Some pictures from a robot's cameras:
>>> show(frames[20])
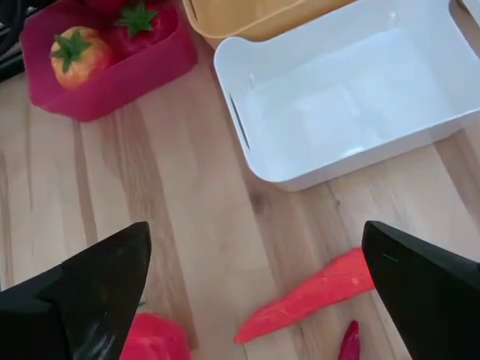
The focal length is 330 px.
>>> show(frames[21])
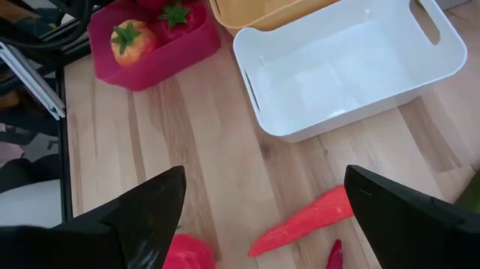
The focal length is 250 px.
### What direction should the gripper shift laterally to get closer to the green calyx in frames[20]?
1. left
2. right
1

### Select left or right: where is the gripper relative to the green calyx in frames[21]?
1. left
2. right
2

